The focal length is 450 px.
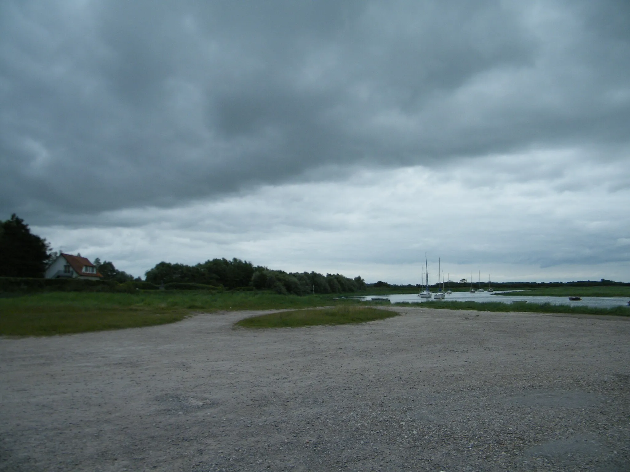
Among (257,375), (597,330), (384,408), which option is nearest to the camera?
(384,408)

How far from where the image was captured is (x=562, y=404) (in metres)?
7.19

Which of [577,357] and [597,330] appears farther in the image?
[597,330]

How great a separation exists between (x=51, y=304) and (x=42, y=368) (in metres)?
25.6

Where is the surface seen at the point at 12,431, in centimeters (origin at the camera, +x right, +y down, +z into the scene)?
(-407, 264, 608)

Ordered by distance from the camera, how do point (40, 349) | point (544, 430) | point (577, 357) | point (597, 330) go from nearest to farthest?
point (544, 430) < point (577, 357) < point (40, 349) < point (597, 330)

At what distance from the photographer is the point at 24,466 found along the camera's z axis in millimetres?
4926

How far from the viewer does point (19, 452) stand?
17.5 feet

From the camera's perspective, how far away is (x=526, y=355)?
12.2m

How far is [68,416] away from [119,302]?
34.5m

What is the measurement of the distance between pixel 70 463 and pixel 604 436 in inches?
252

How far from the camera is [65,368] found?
1077cm

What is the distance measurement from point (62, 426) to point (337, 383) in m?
4.72

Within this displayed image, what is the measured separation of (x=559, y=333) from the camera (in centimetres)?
1842

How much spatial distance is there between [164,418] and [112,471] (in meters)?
1.91

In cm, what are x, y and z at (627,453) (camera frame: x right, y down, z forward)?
(353, 245, 510)

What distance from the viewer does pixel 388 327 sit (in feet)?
72.0

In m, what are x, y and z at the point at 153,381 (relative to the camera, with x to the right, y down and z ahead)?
(-3.35, 3.01, 9.36)

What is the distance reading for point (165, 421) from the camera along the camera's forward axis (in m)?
6.55

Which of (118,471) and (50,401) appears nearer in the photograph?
(118,471)

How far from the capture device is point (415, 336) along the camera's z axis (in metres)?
17.7

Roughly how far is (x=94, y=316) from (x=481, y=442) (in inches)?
975
